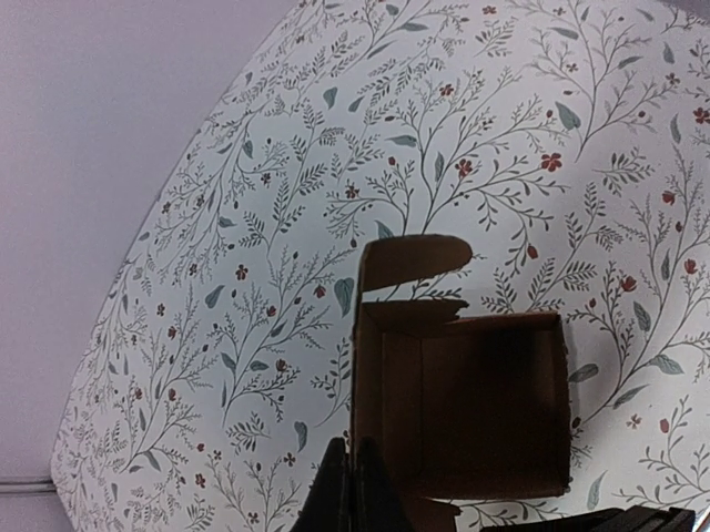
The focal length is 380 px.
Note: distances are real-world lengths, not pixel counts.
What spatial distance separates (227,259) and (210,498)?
0.264m

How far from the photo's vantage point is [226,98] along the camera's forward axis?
493 millimetres

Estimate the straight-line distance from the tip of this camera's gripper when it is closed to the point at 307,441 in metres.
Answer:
0.238

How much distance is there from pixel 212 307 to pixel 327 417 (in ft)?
0.589

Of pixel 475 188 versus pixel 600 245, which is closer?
pixel 600 245

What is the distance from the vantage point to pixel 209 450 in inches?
13.64

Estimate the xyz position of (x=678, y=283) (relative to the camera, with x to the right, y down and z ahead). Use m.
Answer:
(0.240, 0.017, 0.207)

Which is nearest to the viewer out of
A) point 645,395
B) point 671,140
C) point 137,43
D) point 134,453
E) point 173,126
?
point 645,395

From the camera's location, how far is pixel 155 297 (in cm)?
44.4

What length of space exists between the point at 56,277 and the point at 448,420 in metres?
0.529

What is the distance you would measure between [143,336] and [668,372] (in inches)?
21.77

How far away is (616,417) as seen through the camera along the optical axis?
20.6cm

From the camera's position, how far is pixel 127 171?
450mm

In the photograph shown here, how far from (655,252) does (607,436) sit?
0.139 m

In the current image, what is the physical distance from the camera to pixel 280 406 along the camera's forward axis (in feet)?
1.064

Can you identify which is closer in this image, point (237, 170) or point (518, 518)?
point (518, 518)

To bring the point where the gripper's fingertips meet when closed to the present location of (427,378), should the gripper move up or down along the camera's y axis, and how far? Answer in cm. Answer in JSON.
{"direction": "down", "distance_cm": 3.5}

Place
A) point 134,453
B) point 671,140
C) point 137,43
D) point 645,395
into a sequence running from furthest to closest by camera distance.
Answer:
point 134,453 → point 137,43 → point 671,140 → point 645,395

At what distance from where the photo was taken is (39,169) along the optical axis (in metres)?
0.348

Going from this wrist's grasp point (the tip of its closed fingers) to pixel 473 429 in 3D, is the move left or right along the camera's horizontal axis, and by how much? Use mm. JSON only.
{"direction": "right", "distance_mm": 86}

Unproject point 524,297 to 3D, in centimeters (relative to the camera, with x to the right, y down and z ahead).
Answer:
(12.7, 2.8, 26.0)

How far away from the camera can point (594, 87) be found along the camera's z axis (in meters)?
0.270

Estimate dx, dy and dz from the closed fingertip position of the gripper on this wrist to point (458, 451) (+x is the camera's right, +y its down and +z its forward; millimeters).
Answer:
(76, 85, 149)

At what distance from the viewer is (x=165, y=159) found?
1.601ft

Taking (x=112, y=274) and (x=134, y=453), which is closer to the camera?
(x=134, y=453)

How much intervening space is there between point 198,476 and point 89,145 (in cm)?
42.0

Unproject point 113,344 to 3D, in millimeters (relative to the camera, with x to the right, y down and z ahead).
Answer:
(-346, 122, 467)
